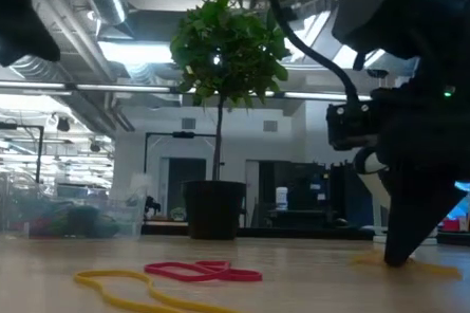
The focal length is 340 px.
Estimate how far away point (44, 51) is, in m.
0.39
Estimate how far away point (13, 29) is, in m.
0.37
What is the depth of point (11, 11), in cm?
37.5
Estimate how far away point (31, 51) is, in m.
0.40
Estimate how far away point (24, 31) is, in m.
0.38
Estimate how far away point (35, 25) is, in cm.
38.1
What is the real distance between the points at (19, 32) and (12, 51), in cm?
11.5
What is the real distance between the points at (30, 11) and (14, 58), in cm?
11.4
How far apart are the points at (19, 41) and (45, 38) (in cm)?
3.7
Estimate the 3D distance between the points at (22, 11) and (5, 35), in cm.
3.7
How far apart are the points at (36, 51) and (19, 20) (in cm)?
3.4
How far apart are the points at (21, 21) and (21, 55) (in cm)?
10.7
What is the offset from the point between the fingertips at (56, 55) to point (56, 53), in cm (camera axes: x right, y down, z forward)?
0.3, 0.0, -0.6
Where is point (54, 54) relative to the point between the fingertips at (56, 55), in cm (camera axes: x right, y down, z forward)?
0.1, 0.2, -0.7
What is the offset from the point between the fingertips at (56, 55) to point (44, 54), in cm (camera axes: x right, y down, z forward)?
-1.3, -0.1, 0.0
